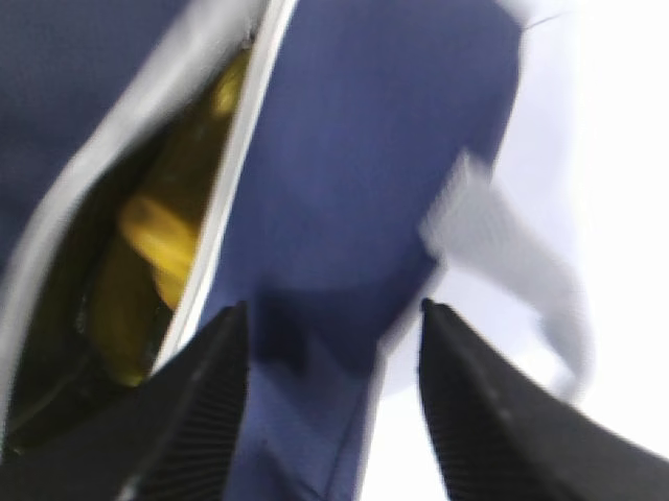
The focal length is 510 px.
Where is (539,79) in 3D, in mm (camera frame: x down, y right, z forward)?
(-98, 130, 332)

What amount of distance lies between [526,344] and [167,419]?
305mm

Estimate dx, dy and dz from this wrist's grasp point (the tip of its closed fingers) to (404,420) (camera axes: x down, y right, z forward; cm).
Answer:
(9.9, 4.5, 21.8)

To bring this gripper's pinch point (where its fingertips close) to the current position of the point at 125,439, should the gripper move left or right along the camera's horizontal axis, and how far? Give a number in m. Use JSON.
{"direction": "left", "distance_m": 0.027}

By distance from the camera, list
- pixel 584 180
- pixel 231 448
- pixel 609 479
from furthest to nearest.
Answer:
pixel 584 180 → pixel 231 448 → pixel 609 479

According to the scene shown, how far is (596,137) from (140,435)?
33.8cm

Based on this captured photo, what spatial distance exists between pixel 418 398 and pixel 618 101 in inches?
9.14

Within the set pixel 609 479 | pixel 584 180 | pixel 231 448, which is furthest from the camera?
pixel 584 180

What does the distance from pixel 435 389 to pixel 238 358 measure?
0.137 feet

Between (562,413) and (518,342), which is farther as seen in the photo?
(518,342)

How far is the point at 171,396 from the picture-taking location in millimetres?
80

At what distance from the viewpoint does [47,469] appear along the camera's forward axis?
0.062 metres

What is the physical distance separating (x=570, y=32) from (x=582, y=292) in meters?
0.167

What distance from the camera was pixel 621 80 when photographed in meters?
0.330

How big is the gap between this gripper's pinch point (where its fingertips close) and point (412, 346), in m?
0.227

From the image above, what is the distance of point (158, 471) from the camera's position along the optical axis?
6.4cm

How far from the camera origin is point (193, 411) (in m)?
0.080

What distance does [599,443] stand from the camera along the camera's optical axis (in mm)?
68

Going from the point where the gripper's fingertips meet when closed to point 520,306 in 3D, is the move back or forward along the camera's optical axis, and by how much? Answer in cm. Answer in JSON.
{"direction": "forward", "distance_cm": 21.6}

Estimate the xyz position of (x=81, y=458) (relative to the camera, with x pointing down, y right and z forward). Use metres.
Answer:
(0.028, -0.032, 0.064)

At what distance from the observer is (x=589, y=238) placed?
13.23 inches

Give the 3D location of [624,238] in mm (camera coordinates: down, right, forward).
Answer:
(4, 186, 335)

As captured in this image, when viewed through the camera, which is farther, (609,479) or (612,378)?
(612,378)

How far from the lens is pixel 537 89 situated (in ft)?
1.089

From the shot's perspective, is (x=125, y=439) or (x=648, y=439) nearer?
(x=125, y=439)

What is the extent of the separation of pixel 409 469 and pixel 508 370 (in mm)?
285

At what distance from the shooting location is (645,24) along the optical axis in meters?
0.328
